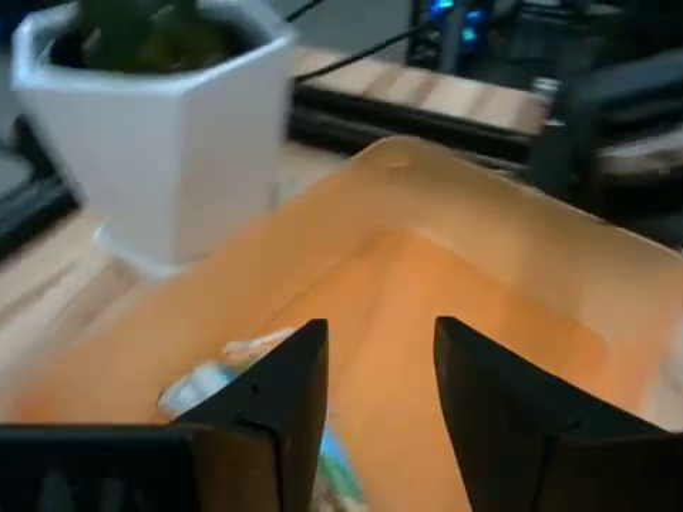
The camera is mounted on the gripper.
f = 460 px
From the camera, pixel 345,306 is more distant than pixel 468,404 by 201 millimeters.
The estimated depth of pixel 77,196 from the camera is 349 millimeters.
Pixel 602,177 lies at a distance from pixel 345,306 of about 167 millimeters.
